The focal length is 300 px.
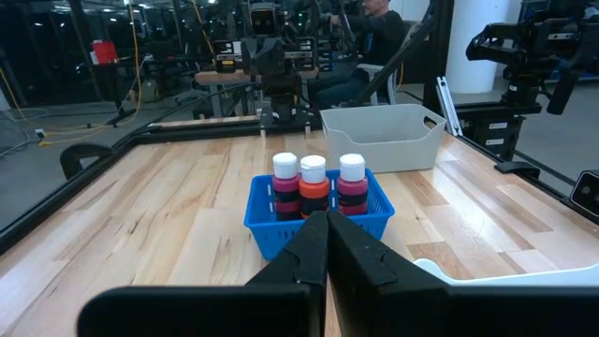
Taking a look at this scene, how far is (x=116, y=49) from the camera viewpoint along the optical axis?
3938 millimetres

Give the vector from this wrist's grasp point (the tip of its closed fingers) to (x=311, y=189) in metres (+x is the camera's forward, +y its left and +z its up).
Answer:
(0.217, -0.001, 0.000)

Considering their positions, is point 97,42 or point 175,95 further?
point 175,95

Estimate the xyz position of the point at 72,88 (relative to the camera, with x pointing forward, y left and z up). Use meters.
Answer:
(4.466, 3.406, 1.236)

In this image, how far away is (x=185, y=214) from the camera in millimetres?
435

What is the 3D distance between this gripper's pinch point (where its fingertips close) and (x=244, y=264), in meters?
0.250

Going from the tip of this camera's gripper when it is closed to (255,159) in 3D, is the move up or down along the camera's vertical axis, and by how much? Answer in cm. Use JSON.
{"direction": "up", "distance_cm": 4.2}

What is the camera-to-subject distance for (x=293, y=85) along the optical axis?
694 mm

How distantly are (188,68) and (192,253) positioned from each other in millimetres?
4603

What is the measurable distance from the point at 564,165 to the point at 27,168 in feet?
15.336

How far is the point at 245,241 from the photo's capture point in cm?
37.0

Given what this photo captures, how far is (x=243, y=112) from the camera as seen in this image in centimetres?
284.7

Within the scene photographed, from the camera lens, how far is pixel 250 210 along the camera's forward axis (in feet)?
1.070

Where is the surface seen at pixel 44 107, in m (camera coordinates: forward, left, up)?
(4.414, 3.780, 0.947)

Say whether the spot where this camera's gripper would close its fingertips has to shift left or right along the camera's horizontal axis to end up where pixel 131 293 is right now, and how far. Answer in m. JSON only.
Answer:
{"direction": "left", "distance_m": 0.030}

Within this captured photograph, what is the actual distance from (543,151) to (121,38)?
4941 mm

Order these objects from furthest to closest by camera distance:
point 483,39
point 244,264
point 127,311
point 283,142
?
point 483,39
point 283,142
point 244,264
point 127,311

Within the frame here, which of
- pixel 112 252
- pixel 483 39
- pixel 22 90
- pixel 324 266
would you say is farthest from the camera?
pixel 22 90

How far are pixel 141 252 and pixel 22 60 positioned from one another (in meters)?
5.521

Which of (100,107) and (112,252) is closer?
(112,252)

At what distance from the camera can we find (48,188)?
96.75 inches

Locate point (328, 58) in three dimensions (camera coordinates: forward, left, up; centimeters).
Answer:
(206.0, -18.2, 76.8)

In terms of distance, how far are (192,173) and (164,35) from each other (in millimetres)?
4247

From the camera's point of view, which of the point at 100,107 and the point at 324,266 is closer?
the point at 324,266

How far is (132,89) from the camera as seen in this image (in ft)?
13.919

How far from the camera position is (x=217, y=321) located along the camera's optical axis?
0.116 ft

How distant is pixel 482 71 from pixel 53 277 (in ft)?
15.535
